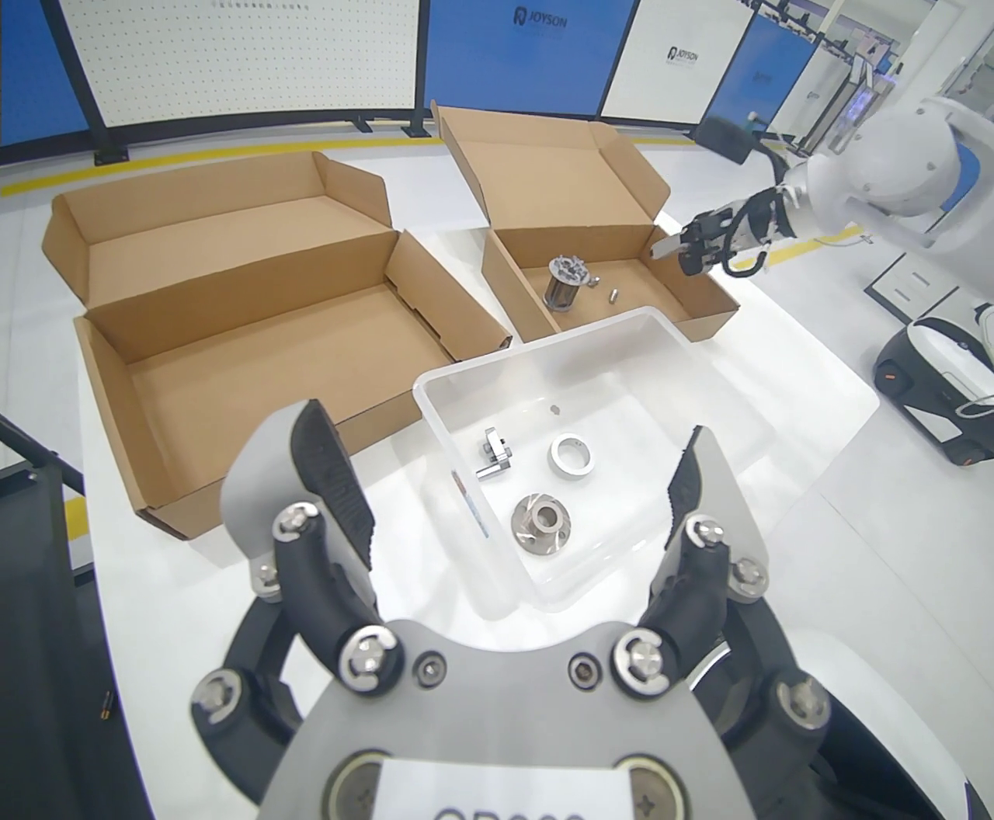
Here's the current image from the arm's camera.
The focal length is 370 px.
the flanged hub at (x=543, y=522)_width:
0.058 m
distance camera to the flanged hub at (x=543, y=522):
0.348 m
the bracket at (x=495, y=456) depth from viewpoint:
0.369 m
